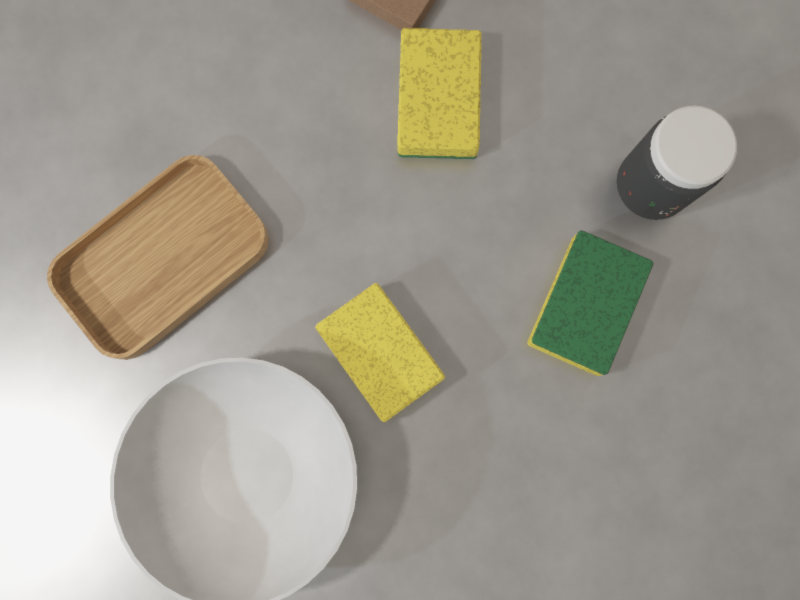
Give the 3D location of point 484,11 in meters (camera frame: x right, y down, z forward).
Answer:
(0.075, -0.255, 0.714)

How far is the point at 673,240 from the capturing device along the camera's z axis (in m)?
0.69

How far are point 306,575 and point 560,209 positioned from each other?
14.21 inches

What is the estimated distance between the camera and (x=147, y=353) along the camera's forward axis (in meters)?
0.68

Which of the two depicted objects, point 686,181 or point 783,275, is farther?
point 783,275

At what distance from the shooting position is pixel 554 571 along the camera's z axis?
650mm

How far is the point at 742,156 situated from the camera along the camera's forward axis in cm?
69.4

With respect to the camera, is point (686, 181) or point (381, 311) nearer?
point (686, 181)

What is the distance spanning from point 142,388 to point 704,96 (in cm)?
54.1

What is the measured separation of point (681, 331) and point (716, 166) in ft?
0.50

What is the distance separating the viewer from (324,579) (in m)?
0.65

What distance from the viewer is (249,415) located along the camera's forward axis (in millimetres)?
662

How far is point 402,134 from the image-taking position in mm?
669

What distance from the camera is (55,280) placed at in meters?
0.67

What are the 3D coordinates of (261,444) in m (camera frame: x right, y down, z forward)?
(-0.113, 0.118, 0.661)

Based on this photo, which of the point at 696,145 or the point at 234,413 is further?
the point at 234,413

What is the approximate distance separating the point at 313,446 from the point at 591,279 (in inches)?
10.32
